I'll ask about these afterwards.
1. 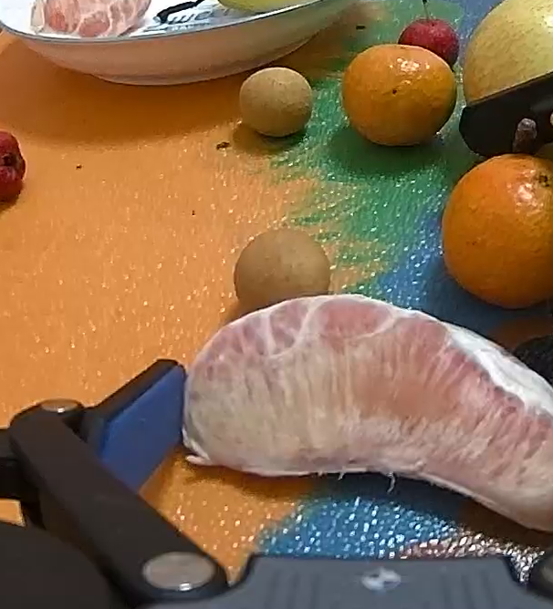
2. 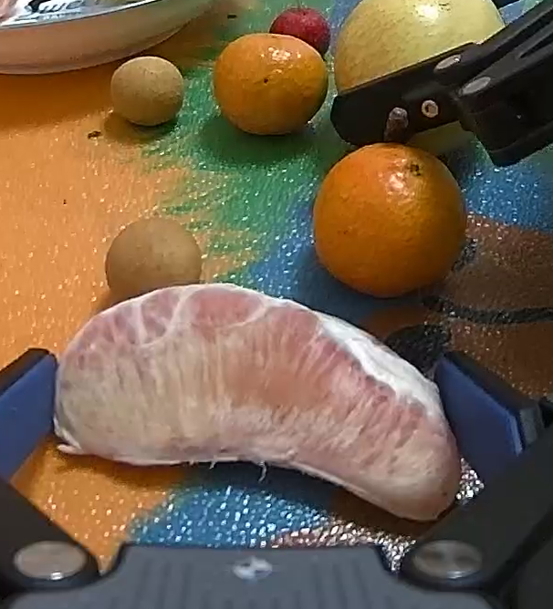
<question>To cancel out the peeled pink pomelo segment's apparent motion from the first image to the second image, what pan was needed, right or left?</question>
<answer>Left</answer>
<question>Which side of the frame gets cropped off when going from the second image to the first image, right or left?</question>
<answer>Right</answer>
